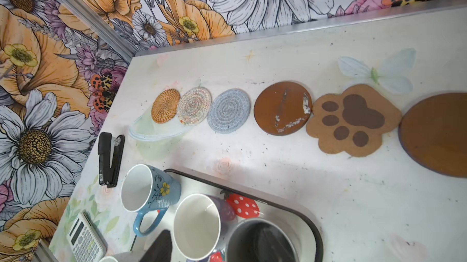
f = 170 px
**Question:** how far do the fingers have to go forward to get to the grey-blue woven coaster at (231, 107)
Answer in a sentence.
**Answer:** The fingertips would come level with the grey-blue woven coaster at (231, 107) after a forward move of 13.2 in.

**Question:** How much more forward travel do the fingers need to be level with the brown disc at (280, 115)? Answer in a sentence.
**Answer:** Counting only the direction the gripper points, the brown disc at (280, 115) is ahead of the jaw tips by 10.3 in.

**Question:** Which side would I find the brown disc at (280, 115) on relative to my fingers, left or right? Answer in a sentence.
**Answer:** Relative to the end effector, the brown disc at (280, 115) falls on the right.

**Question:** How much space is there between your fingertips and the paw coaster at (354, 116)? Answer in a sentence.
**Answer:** Right now, the paw coaster at (354, 116) is 12.5 in from the gripper tips.

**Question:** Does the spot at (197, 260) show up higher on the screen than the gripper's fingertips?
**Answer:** No.

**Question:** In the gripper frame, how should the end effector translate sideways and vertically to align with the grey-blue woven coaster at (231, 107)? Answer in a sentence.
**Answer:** Aligning the claw with the grey-blue woven coaster at (231, 107) in the tool frame takes 1.7 in right and 1.2 in down.

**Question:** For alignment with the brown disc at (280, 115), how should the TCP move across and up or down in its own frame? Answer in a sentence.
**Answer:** In the end effector's frame, pointing the fingers straight at the brown disc at (280, 115) calls for a shift of 5.3 in right and 1.0 in down.

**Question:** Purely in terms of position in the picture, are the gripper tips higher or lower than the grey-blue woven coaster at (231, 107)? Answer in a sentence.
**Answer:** The gripper tips are lower in the picture.

